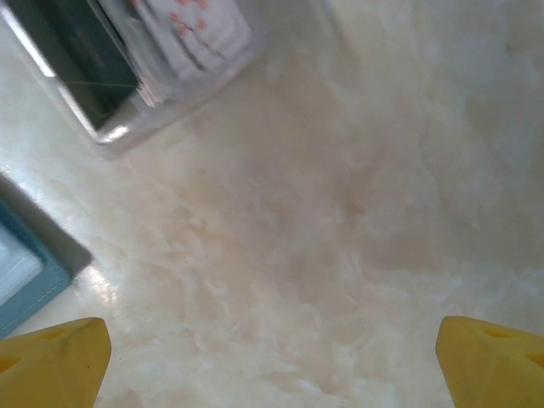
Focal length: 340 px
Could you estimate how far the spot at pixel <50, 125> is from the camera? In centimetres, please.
about 15.2 cm
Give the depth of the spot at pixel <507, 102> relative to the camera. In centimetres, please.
about 18.5 cm
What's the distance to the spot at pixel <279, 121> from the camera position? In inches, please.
about 6.6 in
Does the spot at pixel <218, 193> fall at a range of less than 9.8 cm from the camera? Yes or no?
no
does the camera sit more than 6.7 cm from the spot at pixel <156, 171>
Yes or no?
yes
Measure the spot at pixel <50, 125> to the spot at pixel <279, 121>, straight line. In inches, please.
about 4.2 in
